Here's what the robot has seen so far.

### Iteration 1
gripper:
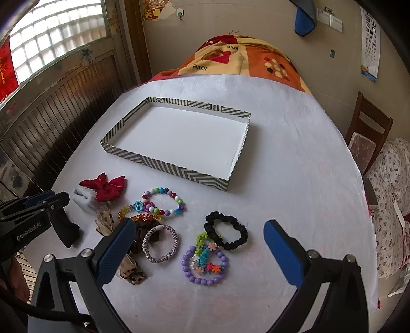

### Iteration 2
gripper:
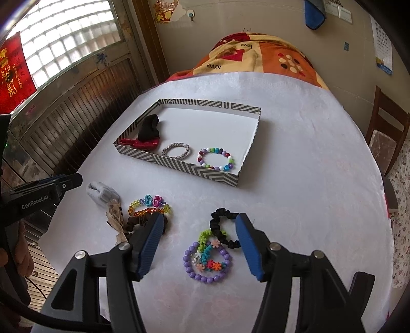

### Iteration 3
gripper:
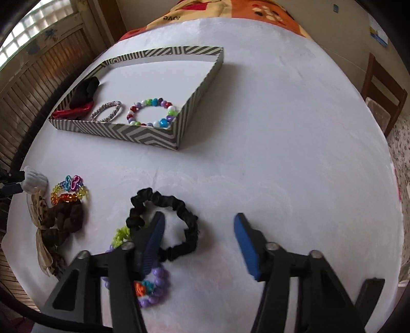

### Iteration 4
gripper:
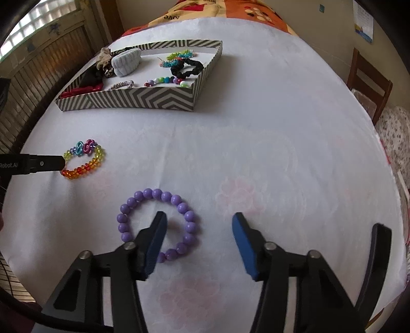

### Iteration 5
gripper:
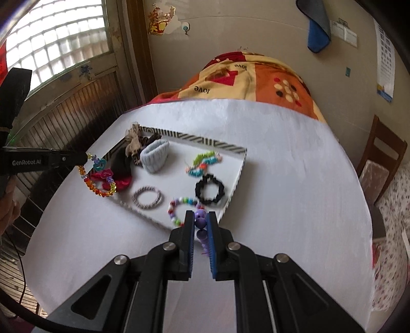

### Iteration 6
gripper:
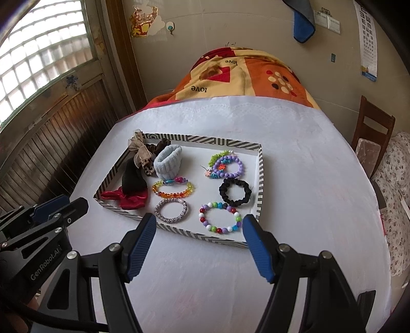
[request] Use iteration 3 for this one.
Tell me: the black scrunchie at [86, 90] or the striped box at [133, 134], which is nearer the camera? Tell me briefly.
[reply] The striped box is nearer the lens.
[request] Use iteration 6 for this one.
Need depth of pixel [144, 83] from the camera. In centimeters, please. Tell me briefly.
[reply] It's roughly 73.2 cm from the lens.
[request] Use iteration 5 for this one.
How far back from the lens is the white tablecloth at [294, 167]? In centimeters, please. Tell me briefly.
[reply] About 33.7 cm.
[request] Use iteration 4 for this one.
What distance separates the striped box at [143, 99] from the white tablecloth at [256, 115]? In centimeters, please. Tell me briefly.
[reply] Approximately 14.6 cm.
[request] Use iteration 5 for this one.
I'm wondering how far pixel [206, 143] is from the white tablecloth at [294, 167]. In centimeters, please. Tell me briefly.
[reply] Estimated: 23.2 cm.
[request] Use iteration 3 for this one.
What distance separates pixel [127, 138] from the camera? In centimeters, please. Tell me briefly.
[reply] The camera is 17.3 cm from pixel [127, 138].
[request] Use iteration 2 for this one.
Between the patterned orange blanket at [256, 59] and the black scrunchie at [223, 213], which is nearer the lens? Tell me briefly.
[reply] That's the black scrunchie.
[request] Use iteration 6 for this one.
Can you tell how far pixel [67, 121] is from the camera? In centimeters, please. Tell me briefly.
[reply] 38.4 cm, roughly.
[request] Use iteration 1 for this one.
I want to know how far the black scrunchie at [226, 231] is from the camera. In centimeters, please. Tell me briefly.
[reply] It's 23.8 cm away.
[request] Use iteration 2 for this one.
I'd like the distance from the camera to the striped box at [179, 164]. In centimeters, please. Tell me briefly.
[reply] I'd say 29.1 cm.
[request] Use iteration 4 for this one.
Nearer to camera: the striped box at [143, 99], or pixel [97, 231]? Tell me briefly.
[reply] pixel [97, 231]
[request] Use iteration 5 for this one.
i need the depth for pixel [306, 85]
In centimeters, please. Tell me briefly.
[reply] About 51.1 cm from the camera.
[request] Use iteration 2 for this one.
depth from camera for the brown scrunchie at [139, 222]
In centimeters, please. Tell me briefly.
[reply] It's about 24.9 cm away.
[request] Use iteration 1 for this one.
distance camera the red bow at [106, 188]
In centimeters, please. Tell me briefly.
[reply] Depth: 27.3 cm.
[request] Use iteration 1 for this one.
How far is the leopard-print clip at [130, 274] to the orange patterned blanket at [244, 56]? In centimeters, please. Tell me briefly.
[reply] My estimate is 78.7 cm.
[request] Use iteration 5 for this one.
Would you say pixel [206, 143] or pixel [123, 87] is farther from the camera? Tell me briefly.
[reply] Probably pixel [123, 87].
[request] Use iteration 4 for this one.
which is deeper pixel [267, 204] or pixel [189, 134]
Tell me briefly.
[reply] The farther one is pixel [189, 134].
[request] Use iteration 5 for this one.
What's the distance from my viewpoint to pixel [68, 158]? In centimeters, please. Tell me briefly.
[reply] I'd say 13.9 cm.
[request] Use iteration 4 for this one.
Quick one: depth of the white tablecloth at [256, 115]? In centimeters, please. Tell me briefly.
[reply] That's 17.8 cm.
